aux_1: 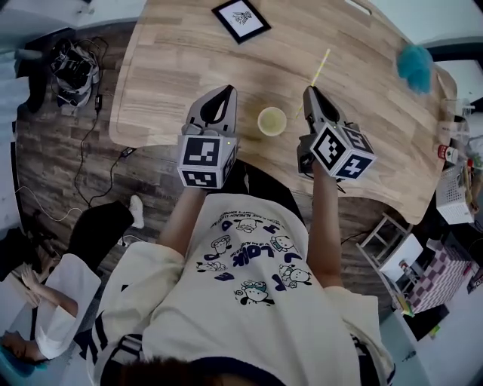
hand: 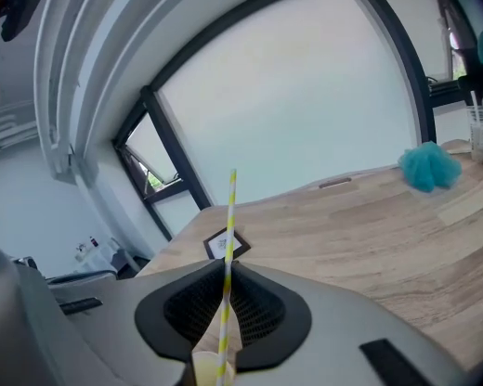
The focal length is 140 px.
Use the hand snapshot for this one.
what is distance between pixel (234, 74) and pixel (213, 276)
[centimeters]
97.6 cm.

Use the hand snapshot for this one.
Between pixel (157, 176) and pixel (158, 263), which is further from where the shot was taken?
Pixel (157, 176).

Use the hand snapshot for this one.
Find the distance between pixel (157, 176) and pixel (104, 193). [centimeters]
77.6 cm.

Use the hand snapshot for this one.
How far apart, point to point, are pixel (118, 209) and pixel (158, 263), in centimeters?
144.4 cm.

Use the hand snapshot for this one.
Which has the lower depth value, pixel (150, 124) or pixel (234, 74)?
Pixel (234, 74).

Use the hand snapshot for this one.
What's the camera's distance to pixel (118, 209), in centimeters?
131.3 cm.

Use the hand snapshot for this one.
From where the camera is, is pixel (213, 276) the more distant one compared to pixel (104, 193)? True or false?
False.

